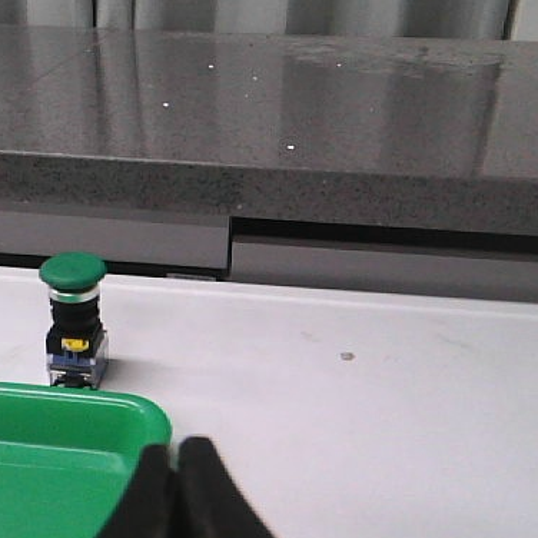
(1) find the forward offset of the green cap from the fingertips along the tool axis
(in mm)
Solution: 282 millimetres
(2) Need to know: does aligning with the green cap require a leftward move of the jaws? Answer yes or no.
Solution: yes
